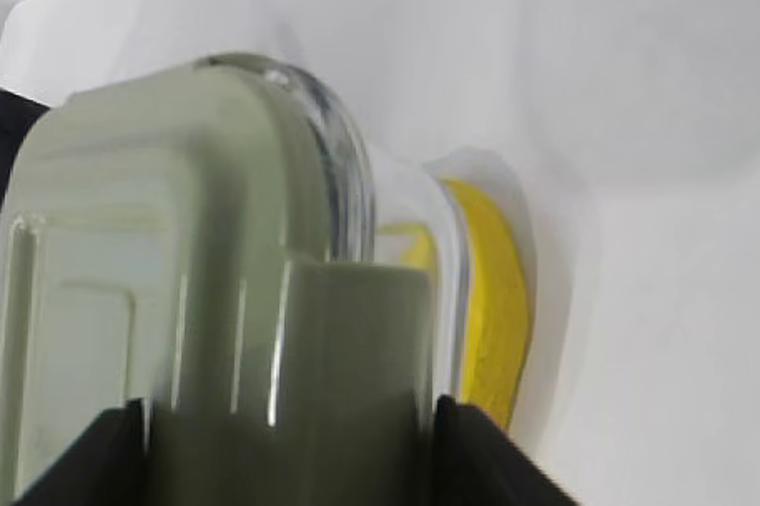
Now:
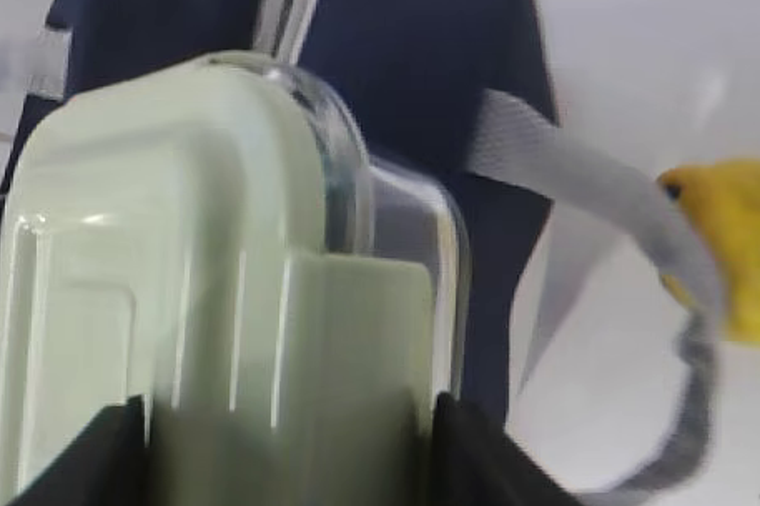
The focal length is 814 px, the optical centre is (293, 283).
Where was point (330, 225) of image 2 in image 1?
moved
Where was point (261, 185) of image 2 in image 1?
moved
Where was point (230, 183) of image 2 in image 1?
moved
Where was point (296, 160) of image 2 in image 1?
moved
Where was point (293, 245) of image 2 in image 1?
moved
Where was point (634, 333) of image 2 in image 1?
hidden
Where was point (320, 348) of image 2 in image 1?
moved
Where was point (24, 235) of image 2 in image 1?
moved
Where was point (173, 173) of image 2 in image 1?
moved
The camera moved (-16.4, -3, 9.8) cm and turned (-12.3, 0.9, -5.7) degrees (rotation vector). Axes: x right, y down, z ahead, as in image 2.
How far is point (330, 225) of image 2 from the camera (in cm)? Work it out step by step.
In image 1: it moved, so can't triangulate
Depth ≈ 11.1 cm
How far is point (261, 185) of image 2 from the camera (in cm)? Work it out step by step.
In image 1: it moved, so can't triangulate
Depth ≈ 11.2 cm
